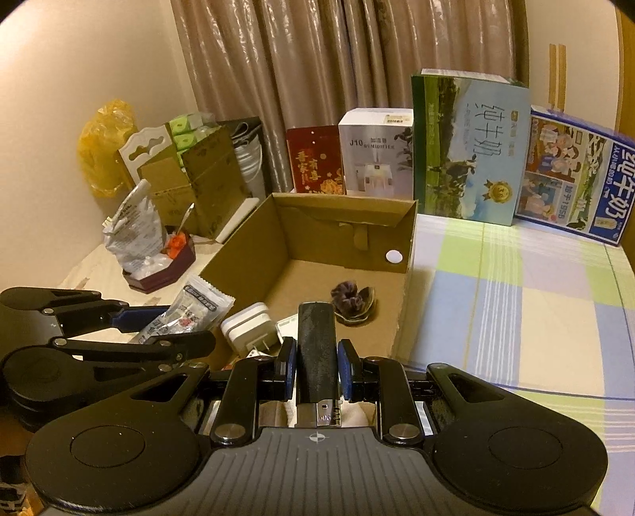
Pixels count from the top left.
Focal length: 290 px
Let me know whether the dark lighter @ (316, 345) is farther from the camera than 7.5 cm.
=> yes
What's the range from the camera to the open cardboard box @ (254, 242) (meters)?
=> roughly 0.408 m
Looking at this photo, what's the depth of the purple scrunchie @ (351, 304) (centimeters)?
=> roughly 38.3 cm
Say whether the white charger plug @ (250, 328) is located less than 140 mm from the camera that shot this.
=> no
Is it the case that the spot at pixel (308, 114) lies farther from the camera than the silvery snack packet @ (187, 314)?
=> yes
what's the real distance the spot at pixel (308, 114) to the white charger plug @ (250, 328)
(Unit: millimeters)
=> roughly 1432 mm
